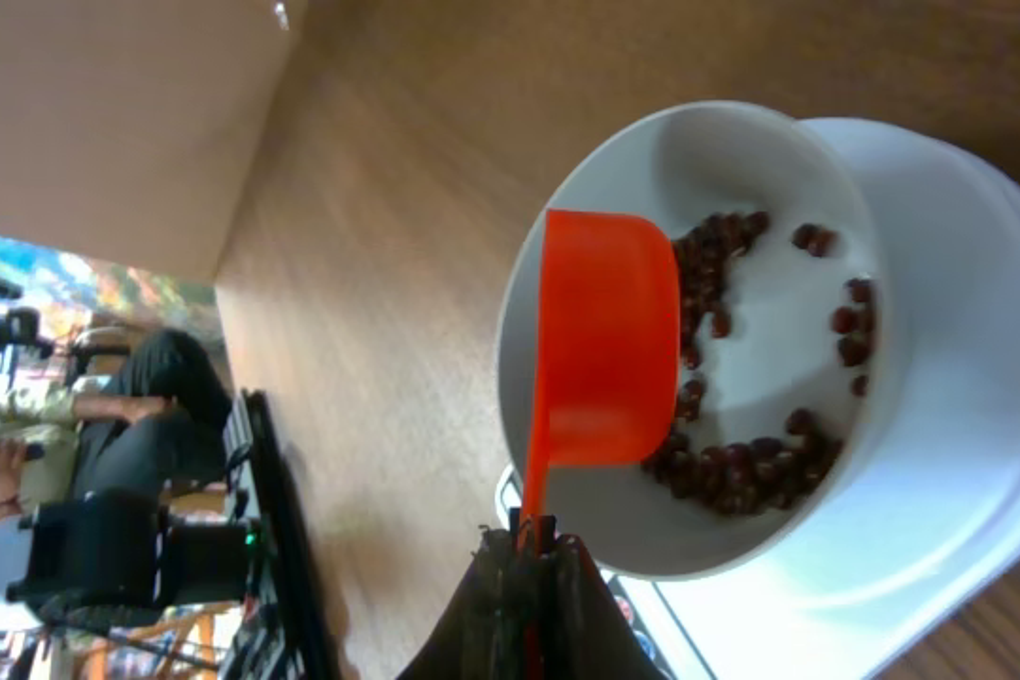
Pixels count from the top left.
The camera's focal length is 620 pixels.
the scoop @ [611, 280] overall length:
5.0 centimetres
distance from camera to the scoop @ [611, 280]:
11.2 centimetres
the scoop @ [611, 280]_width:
2.5 centimetres
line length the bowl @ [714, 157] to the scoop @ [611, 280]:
8.2 centimetres
